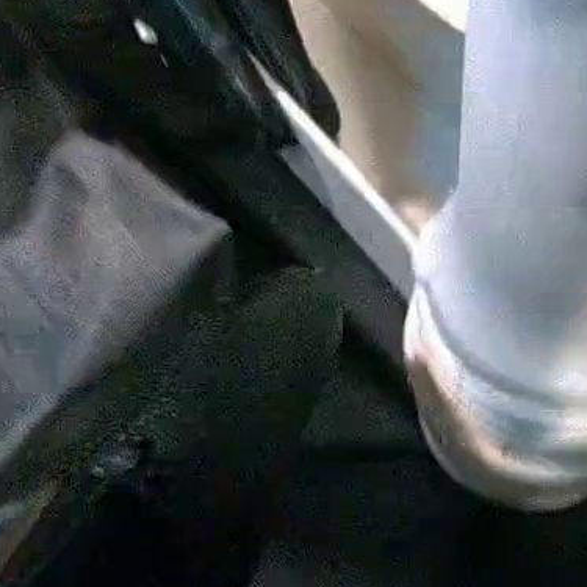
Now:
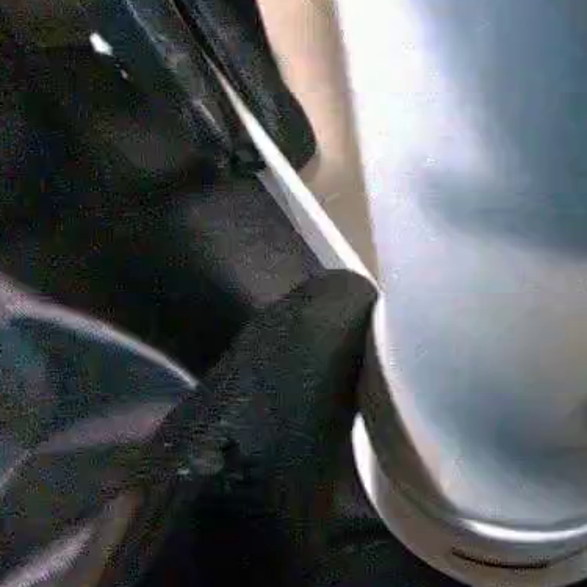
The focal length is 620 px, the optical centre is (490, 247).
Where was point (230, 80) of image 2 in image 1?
[262, 59]
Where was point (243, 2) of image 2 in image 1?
out of view
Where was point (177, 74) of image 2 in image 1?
[213, 56]
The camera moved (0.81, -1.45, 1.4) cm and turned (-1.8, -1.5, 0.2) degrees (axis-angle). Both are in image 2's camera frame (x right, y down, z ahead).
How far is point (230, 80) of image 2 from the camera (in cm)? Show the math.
Same point in image 1: (262, 59)
Lens distortion: small
With the camera's turn undone = (262, 59) rotated by (1.8, 1.5, -0.2) degrees = (277, 40)
Parallax in x = 277 − 230 = 47 px
Pixels from centre = 277 − 490 = -213 px
Depth = (focal length × move right − pixels from centre × move ahead) ÷ parallax = (620 × 0.81 − (-213) × 1.4) ÷ 47 = (502.2 − (-298.2)) ÷ 47 = 800.4 ÷ 47 = 17.0 cm
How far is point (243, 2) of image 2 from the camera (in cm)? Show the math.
Same point in image 1: out of view, so can't triangulate
Depth by eye ≈ 17.3 cm
